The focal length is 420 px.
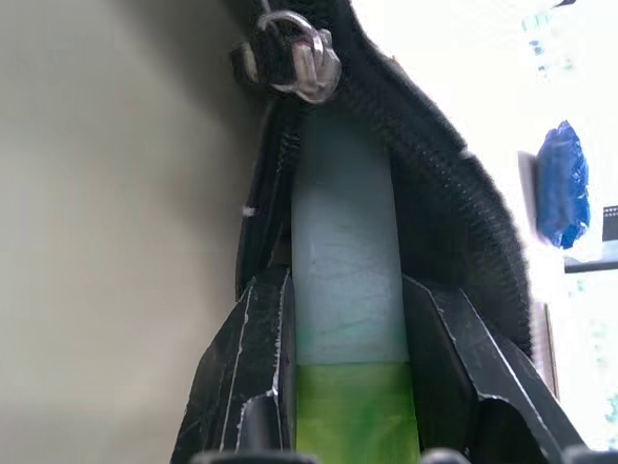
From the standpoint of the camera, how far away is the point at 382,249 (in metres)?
0.09

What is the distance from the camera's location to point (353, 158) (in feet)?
0.30

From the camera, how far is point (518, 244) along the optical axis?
0.271ft

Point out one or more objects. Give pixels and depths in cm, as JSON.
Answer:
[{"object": "highlighter", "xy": [348, 288], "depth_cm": 8.5}, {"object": "shiny metal zip slider", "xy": [294, 56], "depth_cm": 6.9}]

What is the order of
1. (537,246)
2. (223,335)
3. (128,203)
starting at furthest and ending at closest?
1. (537,246)
2. (128,203)
3. (223,335)

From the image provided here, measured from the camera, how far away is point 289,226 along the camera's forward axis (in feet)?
0.32

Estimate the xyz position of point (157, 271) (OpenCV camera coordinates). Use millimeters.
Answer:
(-36, 9, 97)

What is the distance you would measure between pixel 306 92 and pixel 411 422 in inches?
2.51

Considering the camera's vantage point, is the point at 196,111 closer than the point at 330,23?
No

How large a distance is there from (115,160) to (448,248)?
77 millimetres

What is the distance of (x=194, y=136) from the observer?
0.11 meters

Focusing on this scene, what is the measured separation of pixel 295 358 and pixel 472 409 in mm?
35

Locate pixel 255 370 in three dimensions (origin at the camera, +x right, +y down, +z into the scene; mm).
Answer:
(-8, 20, 60)

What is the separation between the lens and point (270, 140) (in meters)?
0.09

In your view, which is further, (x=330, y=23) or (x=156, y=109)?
(x=156, y=109)

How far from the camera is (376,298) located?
8.4cm

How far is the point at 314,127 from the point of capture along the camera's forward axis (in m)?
0.09

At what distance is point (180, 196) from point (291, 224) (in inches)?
1.26
